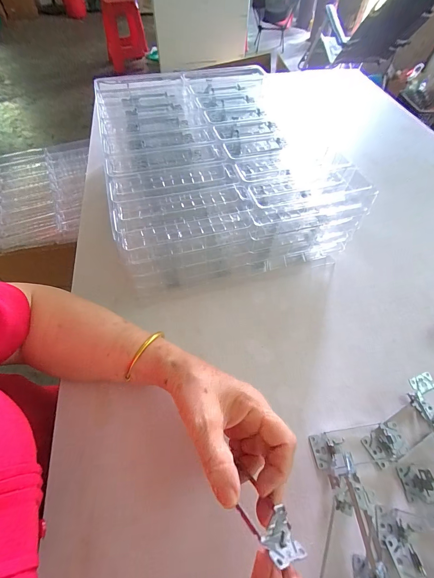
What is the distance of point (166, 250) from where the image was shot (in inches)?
13.03

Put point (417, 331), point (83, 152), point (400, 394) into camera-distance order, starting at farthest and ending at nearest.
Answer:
point (83, 152)
point (417, 331)
point (400, 394)

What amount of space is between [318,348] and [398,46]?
2.375 m

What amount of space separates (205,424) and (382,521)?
0.221 meters

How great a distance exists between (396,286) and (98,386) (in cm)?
46.8

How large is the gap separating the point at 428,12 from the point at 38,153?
7.100ft

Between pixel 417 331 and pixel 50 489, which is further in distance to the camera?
pixel 417 331

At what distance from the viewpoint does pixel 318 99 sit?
0.879 metres

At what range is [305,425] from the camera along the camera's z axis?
12.26 inches

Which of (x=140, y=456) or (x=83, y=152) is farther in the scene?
(x=83, y=152)

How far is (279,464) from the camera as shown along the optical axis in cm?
21.6

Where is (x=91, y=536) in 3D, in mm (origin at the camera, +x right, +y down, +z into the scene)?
(-124, 245, 256)

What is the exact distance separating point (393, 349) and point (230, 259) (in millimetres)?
265

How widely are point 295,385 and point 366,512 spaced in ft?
0.437

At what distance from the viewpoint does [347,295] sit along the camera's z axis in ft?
1.366

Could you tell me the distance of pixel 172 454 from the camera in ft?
0.962

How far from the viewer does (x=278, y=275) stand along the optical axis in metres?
0.420

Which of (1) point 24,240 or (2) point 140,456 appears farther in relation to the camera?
(1) point 24,240

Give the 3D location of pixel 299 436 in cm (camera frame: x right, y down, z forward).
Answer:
(9.8, 17.4, 30.5)

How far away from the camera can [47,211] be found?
75.0cm

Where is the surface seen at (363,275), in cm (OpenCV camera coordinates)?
(24.4, -2.3, 43.0)

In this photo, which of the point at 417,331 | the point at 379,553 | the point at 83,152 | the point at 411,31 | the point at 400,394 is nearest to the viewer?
the point at 379,553

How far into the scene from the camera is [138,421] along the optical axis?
31.0 centimetres
